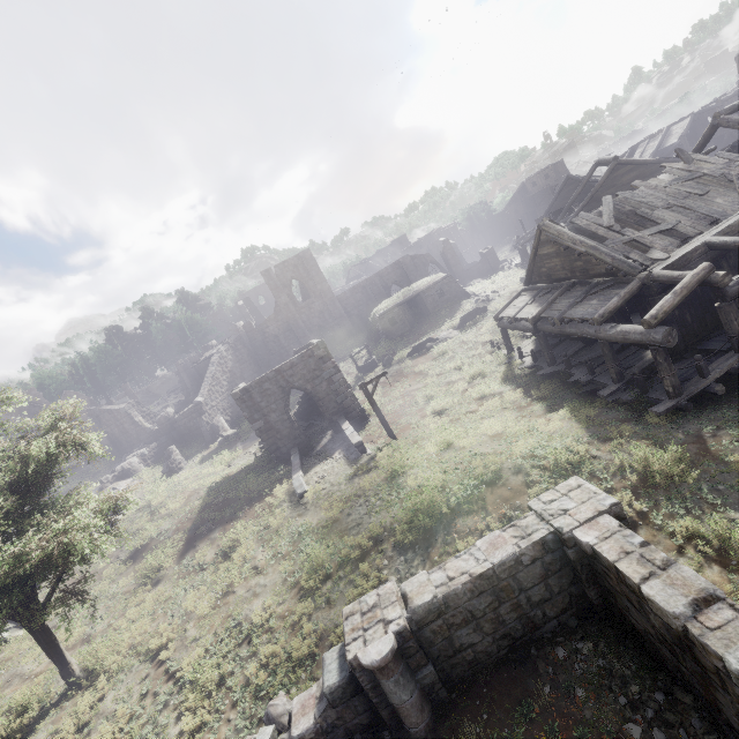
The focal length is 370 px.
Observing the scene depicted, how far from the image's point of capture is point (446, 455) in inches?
555

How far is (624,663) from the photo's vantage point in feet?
21.4

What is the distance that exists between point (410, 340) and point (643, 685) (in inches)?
1103

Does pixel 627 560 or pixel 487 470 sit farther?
pixel 487 470

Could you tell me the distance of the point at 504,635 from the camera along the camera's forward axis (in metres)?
7.52

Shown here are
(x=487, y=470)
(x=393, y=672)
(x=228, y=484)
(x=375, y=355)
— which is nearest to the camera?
(x=393, y=672)

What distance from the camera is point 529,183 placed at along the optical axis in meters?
69.9

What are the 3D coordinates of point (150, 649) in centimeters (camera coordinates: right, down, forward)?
(-701, 897, 1184)

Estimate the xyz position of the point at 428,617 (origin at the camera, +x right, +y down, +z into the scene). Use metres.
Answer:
(1.16, 4.84, 7.21)

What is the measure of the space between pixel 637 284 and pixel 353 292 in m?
31.7

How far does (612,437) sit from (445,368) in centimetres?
1402

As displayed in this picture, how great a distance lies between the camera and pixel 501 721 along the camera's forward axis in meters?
6.67

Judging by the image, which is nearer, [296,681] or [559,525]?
[559,525]

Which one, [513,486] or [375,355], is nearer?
[513,486]

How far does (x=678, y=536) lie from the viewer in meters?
8.26

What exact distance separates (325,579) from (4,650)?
14932mm

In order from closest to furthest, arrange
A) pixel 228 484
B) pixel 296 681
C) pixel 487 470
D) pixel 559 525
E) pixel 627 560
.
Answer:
pixel 627 560 → pixel 559 525 → pixel 296 681 → pixel 487 470 → pixel 228 484

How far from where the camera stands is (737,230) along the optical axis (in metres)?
13.1

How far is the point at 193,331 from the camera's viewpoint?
48.7 m

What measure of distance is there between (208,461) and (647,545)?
28510 millimetres

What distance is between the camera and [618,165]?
2684cm

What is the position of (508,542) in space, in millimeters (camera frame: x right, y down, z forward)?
(2849, 3535, 7566)

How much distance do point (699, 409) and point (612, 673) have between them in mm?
8508
